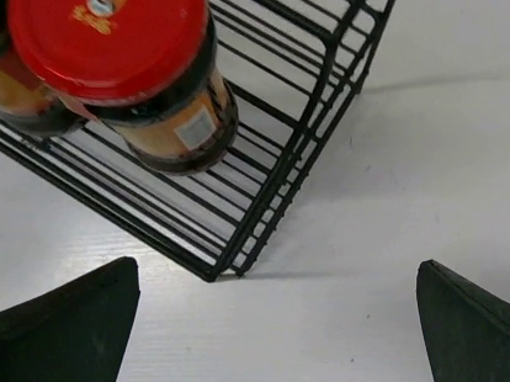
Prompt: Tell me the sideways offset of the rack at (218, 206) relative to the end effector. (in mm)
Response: I'd say 62 mm left.

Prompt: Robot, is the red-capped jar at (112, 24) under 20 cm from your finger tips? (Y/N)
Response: Y

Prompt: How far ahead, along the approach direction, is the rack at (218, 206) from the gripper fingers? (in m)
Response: The rack at (218, 206) is 0.196 m ahead.

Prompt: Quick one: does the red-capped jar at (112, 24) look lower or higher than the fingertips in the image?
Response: The red-capped jar at (112, 24) is higher in the image.

